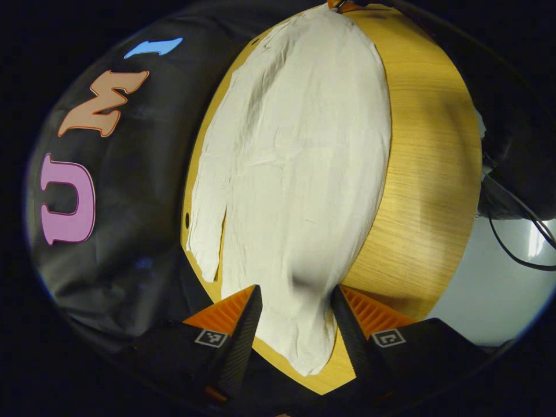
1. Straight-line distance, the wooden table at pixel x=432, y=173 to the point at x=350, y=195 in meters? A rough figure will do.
0.06
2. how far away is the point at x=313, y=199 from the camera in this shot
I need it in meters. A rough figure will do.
0.15
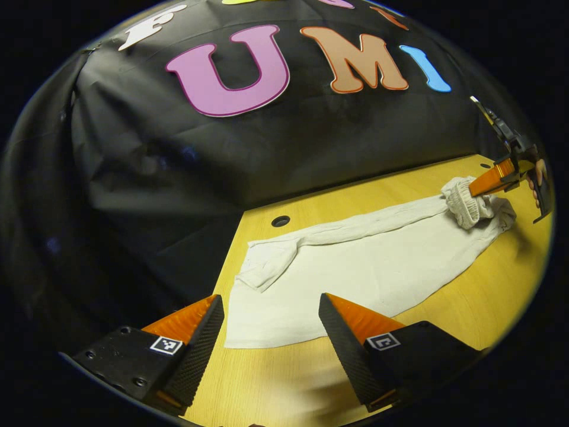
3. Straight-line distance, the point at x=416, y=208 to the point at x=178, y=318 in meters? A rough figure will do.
0.48
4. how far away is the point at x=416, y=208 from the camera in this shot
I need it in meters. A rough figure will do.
0.37
